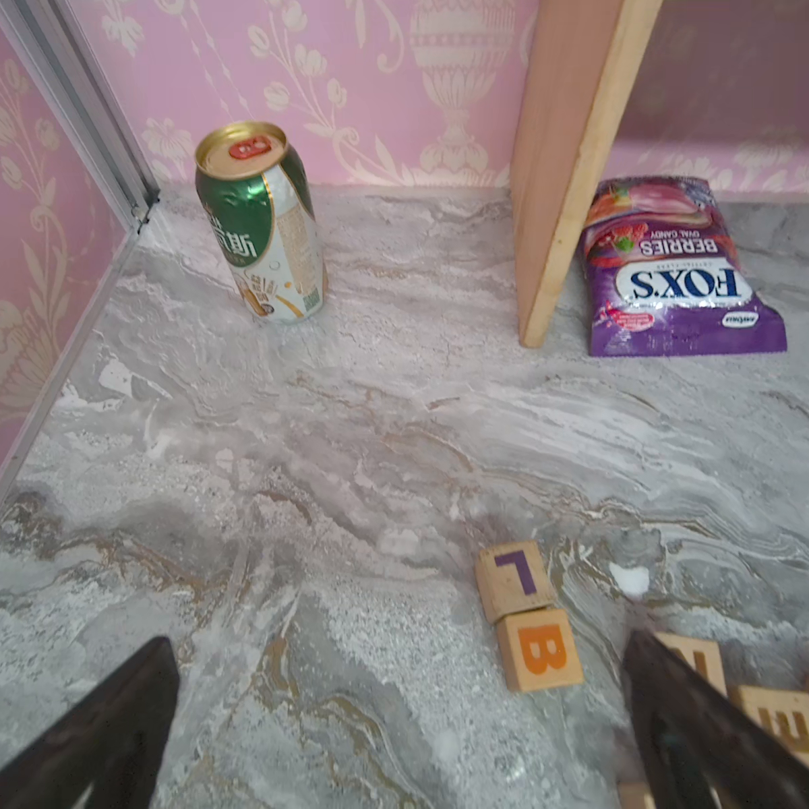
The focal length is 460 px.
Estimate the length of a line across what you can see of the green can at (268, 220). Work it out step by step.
Real span ≈ 6.1 cm
Endpoints: (218, 241), (311, 203)
Apparent span = √((311 - 218)² + (241 - 203)²) = 100 px
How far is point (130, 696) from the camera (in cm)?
7.9
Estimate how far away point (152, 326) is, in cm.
35.1
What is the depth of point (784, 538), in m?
0.26
